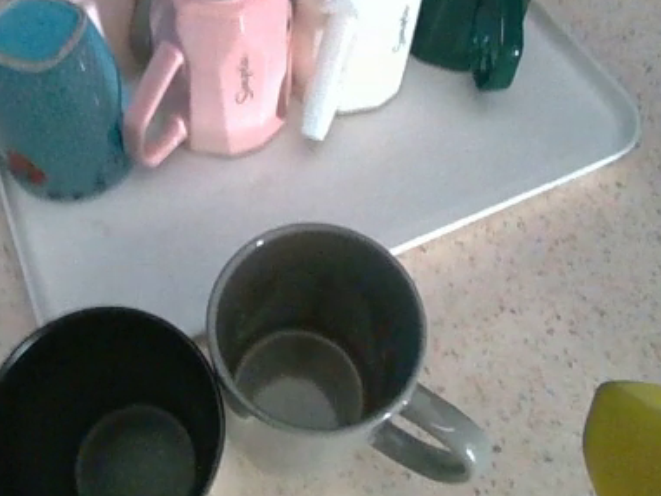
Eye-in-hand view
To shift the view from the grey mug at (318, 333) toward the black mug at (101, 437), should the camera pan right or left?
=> Left
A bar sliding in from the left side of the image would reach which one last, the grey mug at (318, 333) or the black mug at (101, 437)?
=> The grey mug
